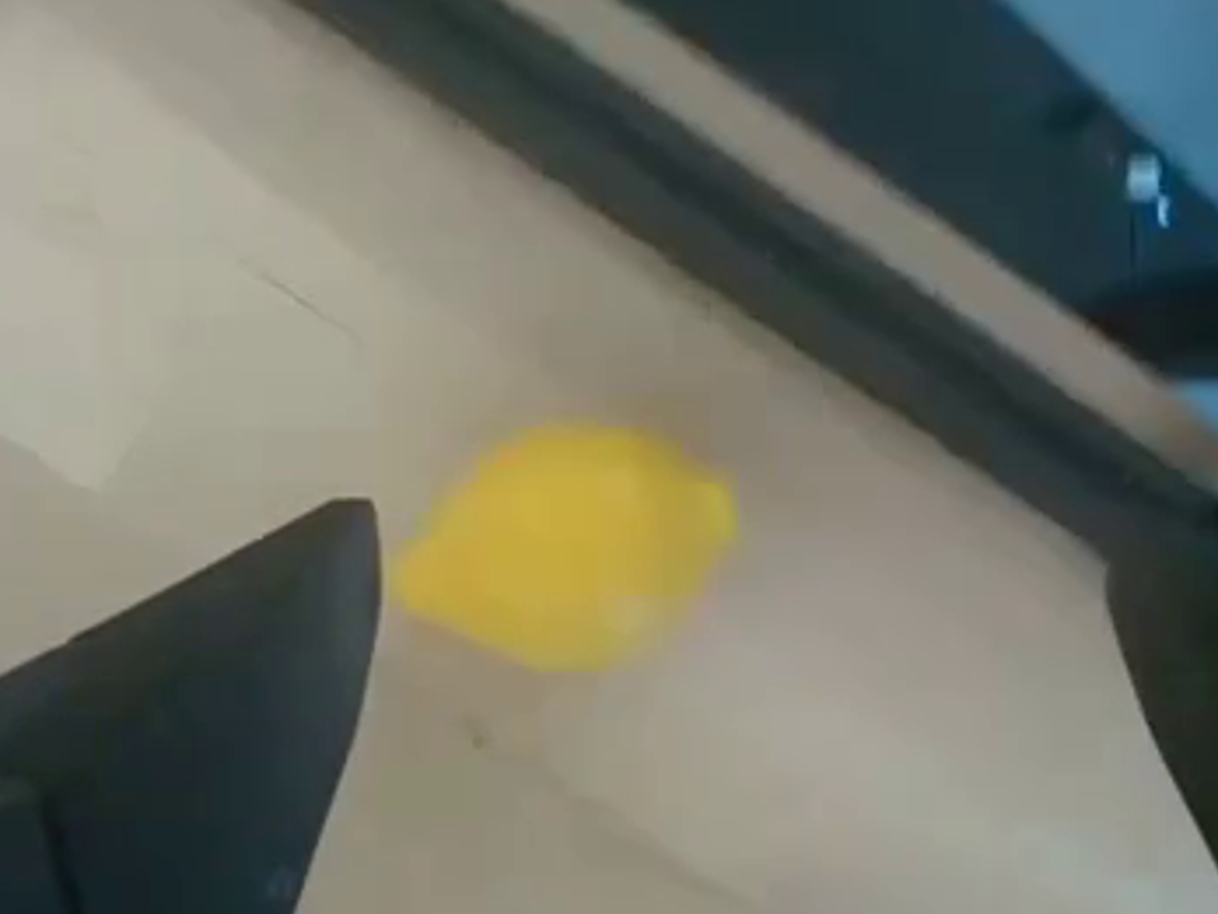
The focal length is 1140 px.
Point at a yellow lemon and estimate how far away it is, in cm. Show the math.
Position in the image: (568, 544)
Edges: (498, 654), (642, 430)
Size in pixels = sqrt((642 - 498)**2 + (654 - 430)**2) = 266 px
Real size ~ 5.3 cm
Depth = focal length * real size / size in pixels = 1140 * 5.3 / 266 = 22.7 cm
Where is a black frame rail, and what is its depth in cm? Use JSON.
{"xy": [691, 211], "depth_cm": 22.0}
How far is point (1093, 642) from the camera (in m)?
0.235
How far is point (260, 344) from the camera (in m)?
0.222
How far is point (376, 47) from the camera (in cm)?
22.3
